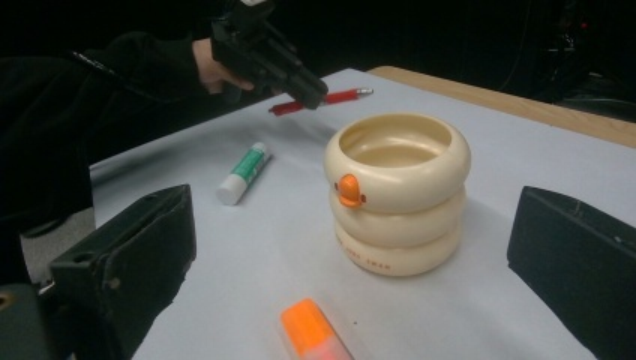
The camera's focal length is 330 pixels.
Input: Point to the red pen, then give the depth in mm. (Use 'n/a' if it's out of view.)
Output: (335, 98), 347 millimeters
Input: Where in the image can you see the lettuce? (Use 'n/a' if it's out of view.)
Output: n/a
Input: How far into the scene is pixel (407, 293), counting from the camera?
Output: 242 millimeters
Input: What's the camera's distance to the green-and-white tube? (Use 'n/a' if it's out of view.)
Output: 370 millimeters
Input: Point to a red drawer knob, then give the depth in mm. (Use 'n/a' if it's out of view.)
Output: n/a
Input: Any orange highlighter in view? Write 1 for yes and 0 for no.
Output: 1
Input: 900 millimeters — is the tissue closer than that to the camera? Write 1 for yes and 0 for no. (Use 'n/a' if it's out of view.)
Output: n/a
